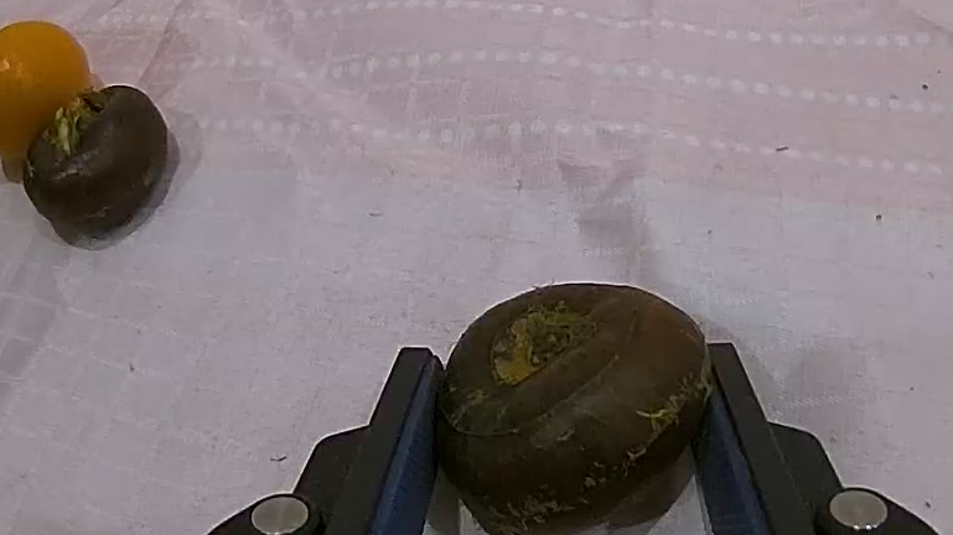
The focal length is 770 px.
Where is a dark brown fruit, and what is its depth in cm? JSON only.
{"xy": [571, 398], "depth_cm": 9.7}
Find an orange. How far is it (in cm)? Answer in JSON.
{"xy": [27, 68], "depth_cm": 15.5}
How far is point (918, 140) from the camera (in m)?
0.155
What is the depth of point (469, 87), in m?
0.175
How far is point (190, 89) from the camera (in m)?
0.184
